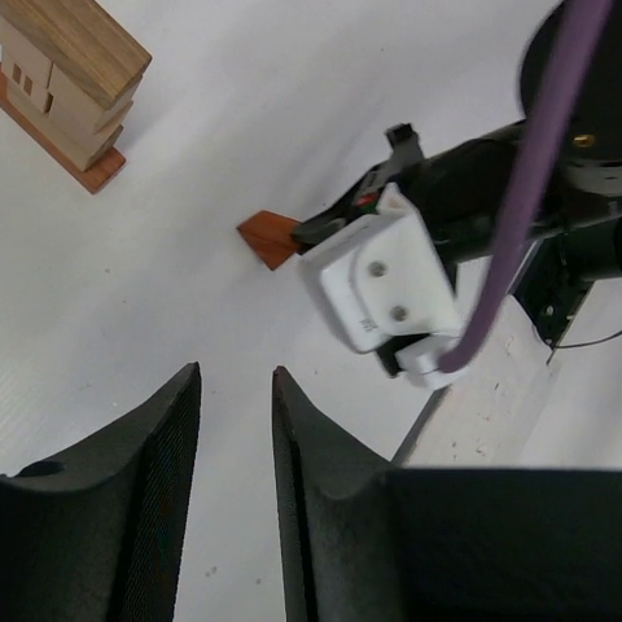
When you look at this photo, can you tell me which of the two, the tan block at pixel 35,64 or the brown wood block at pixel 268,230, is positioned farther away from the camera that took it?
The brown wood block
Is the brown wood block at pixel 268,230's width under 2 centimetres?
Nope
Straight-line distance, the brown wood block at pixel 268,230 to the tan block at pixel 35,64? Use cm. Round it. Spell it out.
Eighteen centimetres
